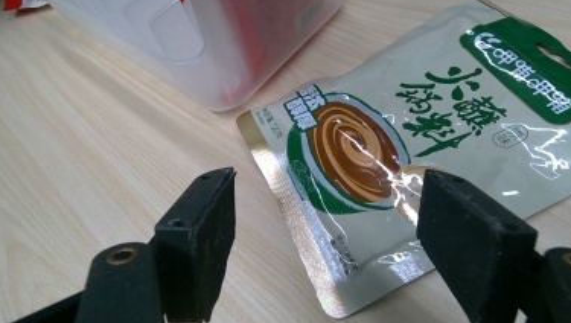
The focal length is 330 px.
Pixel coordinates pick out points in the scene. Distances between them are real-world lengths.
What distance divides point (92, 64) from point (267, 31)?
17.0cm

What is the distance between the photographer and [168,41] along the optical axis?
170 mm

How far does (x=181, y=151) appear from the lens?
0.201 m

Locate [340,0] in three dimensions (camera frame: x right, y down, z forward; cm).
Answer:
(3.7, -10.9, 22.4)

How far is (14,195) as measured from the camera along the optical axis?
215 millimetres

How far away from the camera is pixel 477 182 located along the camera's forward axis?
0.148 m

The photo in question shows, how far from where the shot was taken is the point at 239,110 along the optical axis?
8.14 inches

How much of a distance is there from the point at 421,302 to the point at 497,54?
139 mm

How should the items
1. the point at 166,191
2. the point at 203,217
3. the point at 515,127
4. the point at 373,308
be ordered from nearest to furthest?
the point at 203,217 → the point at 373,308 → the point at 515,127 → the point at 166,191

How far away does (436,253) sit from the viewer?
3.52 inches

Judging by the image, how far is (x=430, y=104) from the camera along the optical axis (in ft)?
0.552

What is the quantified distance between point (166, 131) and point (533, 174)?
20.1 centimetres

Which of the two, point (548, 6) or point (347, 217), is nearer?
point (347, 217)

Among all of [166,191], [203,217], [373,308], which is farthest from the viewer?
[166,191]

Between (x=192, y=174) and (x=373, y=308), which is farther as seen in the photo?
(x=192, y=174)

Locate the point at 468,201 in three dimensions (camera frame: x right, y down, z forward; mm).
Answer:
(43, 10, 76)

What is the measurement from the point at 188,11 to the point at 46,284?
6.19 inches

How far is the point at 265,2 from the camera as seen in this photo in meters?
0.169

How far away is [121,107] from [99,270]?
200 millimetres

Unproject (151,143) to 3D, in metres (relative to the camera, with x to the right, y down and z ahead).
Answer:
(-0.084, -0.011, 0.210)

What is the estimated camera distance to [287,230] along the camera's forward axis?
0.525 ft

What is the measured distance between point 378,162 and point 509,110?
0.073m

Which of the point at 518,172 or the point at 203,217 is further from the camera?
the point at 518,172
